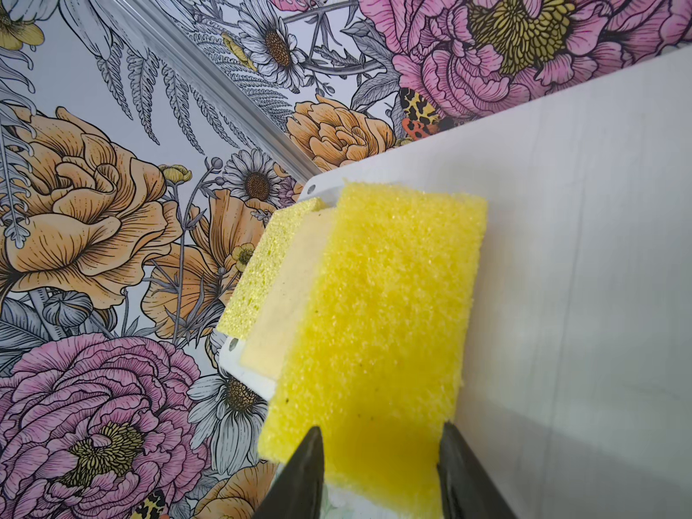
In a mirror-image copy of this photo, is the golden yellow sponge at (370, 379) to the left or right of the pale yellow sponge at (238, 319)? Left
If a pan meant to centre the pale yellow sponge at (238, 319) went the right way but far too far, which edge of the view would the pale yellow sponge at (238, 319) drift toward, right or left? Right
